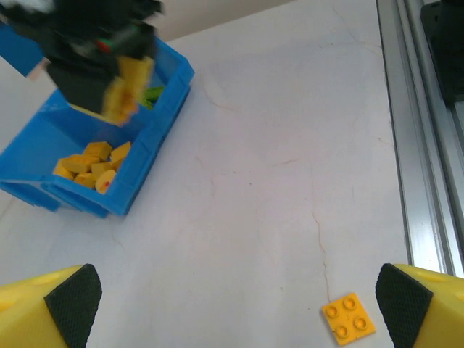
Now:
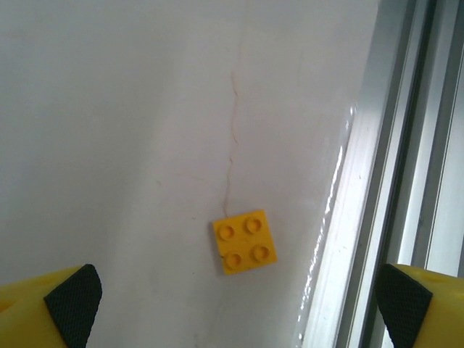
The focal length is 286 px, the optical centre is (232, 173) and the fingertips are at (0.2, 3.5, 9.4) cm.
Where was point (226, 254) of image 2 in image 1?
[335, 328]
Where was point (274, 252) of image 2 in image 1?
[371, 323]
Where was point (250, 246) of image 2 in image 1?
[351, 319]
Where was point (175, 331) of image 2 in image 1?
out of view
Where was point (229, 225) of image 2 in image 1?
[332, 305]
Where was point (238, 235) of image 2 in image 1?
[340, 313]
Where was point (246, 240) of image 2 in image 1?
[347, 315]
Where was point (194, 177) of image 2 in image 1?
[303, 280]
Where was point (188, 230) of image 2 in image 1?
[306, 317]
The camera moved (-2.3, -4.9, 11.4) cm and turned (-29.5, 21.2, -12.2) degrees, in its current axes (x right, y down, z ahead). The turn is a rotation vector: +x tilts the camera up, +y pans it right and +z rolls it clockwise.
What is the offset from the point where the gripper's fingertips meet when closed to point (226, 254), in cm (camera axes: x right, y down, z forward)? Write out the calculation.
In image 1: (335, 328)
Lens distortion: small
With the camera's turn undone = (335, 328) rotated by (29.5, -21.2, 12.2) degrees = (203, 169)
Parallax in y = 169 - 254 = -85 px
Pixels from centre = 169 - 173 = -4 px
Depth = (focal length * move down - pixels from centre * move ahead) / parallax = (286 * (-4.9) - (-4) * 11.4) / (-85) = (-1401.4 - (-45.6)) / (-85) = -1355.8 / (-85) = 16.0 cm
Right of the camera = (x - centre x) * depth / focal length = (226 - 232) * 16.0 / 286 = -0.3 cm
Down from the camera = (y - centre y) * depth / focal length = (254 - 173) * 16.0 / 286 = 4.5 cm
From the fingertips = (right, down, depth) - fingertips = (-0.3, 4.5, 16.0) - (0.2, 3.5, 9.4) = (-0.5, 1.0, 6.6) cm
If I closed now, would that point be between the fingertips? no
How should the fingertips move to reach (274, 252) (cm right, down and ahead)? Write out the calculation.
In image 1: (371, 323)
Lens distortion: small
With the camera's turn undone = (371, 323) rotated by (29.5, -21.2, 12.2) degrees = (232, 169)
Parallax in y = 169 - 252 = -83 px
Pixels from centre = 169 - 173 = -4 px
Depth = (focal length * move down - pixels from centre * move ahead) / parallax = (286 * (-4.9) - (-4) * 11.4) / (-83) = (-1401.4 - (-45.6)) / (-83) = -1355.8 / (-83) = 16.3 cm
Right of the camera = (x - centre x) * depth / focal length = (274 - 232) * 16.3 / 286 = 2.4 cm
Down from the camera = (y - centre y) * depth / focal length = (252 - 173) * 16.3 / 286 = 4.5 cm
From the fingertips = (right, down, depth) - fingertips = (2.4, 4.5, 16.3) - (0.2, 3.5, 9.4) = (2.2, 1.0, 6.9) cm
If I closed now, would that point be between the fingertips? no
